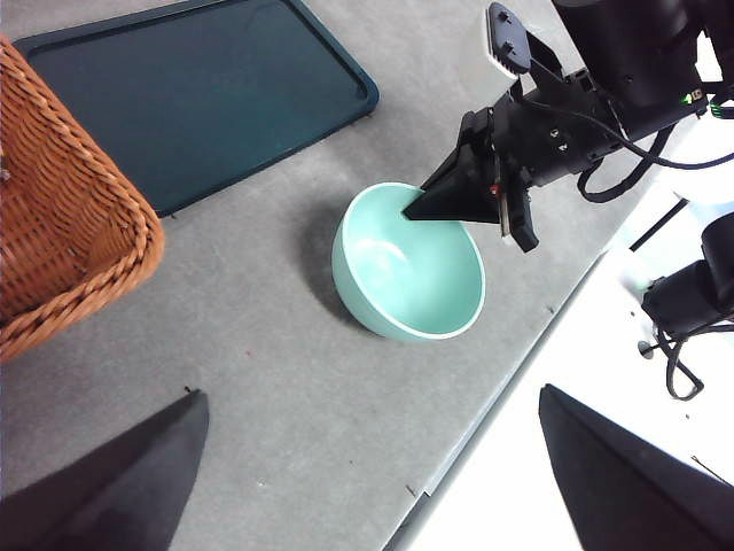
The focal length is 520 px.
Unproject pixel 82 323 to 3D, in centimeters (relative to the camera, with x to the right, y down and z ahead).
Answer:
(-17.4, 2.8, 31.0)

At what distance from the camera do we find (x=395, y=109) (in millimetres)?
512

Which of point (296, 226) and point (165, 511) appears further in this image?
point (296, 226)

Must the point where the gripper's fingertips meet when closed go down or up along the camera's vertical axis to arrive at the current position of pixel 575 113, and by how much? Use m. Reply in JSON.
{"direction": "up", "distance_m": 0.121}

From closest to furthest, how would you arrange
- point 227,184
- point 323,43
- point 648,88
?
point 648,88 < point 227,184 < point 323,43

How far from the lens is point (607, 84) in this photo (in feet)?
0.925

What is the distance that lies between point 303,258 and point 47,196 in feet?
0.545

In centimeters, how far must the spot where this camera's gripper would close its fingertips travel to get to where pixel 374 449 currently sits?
24.4

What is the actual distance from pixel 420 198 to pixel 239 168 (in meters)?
0.140

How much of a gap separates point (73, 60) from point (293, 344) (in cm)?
26.2

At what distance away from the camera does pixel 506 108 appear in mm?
340

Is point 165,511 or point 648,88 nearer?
point 165,511

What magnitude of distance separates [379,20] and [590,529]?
1.869 feet

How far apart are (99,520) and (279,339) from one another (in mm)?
276

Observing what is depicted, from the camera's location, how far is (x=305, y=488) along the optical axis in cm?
32.1

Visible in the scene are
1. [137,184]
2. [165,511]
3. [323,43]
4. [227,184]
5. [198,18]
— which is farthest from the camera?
[323,43]

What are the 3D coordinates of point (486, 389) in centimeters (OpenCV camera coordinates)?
(8.8, 9.0, 41.1)

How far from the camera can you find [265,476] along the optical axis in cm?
31.5

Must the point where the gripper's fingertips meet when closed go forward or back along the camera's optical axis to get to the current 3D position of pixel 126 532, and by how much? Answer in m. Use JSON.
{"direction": "back", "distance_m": 0.033}

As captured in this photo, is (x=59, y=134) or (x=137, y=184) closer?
(x=59, y=134)

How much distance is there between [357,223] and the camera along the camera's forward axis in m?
0.395

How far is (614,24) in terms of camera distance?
0.834 ft

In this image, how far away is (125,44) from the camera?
407mm

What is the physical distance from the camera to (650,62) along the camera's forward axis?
0.265 meters

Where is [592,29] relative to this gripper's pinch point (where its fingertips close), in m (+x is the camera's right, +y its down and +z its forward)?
(0.106, -0.152, 0.136)

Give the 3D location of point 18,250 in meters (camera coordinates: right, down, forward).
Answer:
(-0.208, -0.015, 0.305)

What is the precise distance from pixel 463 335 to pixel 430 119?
0.232m
